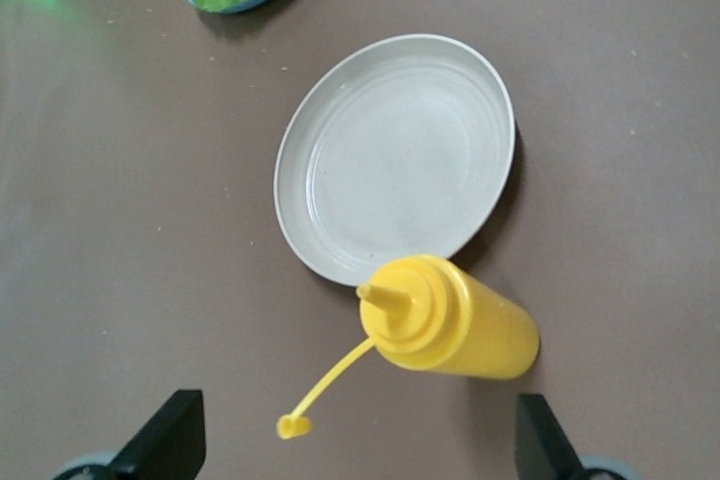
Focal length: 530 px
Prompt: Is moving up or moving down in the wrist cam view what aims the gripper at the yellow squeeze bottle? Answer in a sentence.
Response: Seen from the hand camera, aiming at the yellow squeeze bottle calls for a shift up.

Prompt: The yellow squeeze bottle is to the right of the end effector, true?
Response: yes

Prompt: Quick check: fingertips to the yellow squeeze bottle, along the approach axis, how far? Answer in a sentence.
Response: Projected onto the approach axis, the distance from the fingertips to the yellow squeeze bottle comes to 4 cm.

